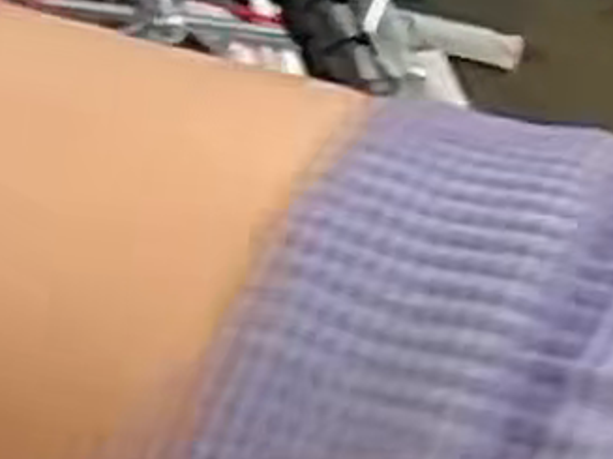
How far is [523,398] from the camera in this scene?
0.128 metres

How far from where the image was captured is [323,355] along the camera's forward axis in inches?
5.28

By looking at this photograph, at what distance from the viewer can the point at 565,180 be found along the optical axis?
0.464 ft

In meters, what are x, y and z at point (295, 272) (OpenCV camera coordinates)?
(-0.001, 0.004, 0.136)

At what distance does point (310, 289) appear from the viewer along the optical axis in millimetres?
135

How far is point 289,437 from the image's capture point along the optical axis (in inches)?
5.28

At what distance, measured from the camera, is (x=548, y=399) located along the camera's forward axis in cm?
12.7

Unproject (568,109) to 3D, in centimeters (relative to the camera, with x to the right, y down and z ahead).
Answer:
(5.6, -2.5, 30.4)

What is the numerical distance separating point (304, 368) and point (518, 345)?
0.064ft

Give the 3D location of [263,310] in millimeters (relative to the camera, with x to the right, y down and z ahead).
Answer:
(-4, 7, 136)

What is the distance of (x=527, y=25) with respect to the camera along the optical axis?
315mm

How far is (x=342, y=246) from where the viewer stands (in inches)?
5.36

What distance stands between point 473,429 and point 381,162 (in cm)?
2.9

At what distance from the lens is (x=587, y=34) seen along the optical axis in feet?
1.029
